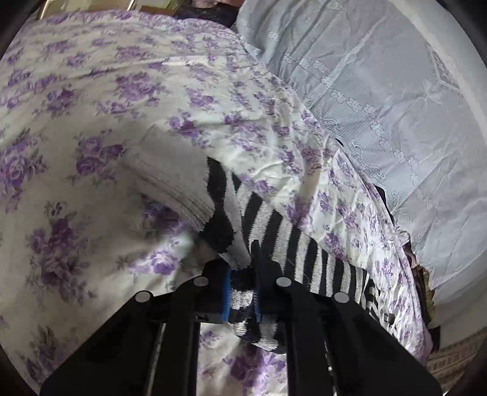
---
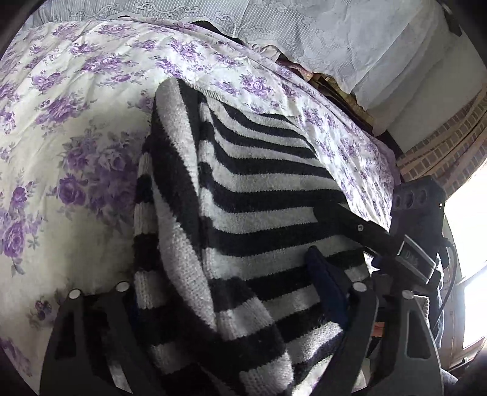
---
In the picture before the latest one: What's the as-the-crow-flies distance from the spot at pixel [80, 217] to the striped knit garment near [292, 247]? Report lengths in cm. 17.6 centimetres.
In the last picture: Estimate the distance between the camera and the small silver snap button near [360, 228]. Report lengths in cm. 12.3 centimetres.
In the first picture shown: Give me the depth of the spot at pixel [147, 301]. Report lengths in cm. 6.2 centimetres.
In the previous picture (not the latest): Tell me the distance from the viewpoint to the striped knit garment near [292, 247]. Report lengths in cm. 17.0 centimetres.
